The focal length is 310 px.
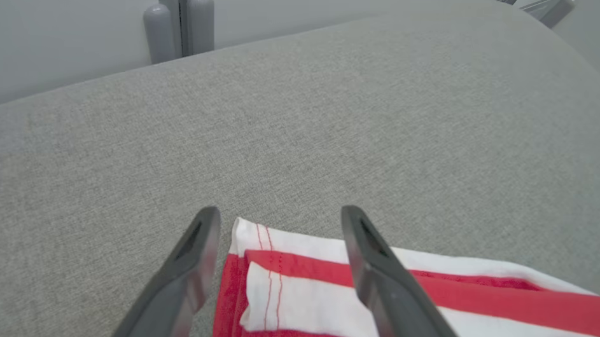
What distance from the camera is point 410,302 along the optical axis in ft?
0.25

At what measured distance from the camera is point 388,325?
0.07 metres

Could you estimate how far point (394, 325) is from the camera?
2.78 inches

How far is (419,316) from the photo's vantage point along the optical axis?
0.07 m

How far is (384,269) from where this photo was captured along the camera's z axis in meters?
0.09

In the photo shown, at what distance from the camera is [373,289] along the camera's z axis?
8.2 centimetres
